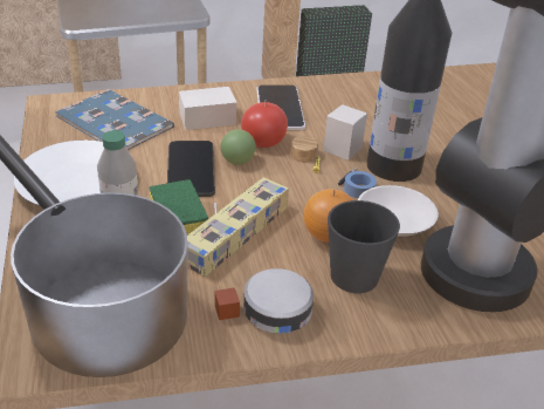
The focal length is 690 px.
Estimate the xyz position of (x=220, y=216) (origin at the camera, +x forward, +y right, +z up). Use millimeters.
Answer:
(951, -72, -16)

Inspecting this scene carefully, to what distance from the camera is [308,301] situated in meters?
0.832

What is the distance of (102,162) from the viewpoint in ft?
2.958

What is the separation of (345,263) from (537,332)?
24.2cm

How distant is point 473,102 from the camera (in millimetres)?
1329

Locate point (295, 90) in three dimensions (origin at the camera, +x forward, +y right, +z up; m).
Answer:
(1.320, 0.043, 0.216)

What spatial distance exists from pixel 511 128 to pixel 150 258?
1.517 feet

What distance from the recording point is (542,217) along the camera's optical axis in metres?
0.823

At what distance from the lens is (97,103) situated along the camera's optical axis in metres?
1.245

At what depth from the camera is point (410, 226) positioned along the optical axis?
100.9cm

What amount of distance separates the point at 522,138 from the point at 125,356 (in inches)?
19.34

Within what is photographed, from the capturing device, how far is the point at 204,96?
1210mm

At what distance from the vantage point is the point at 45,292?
0.859 metres

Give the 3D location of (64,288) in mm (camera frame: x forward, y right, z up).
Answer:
(866, -266, -109)

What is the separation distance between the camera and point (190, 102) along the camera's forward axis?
3.908 ft
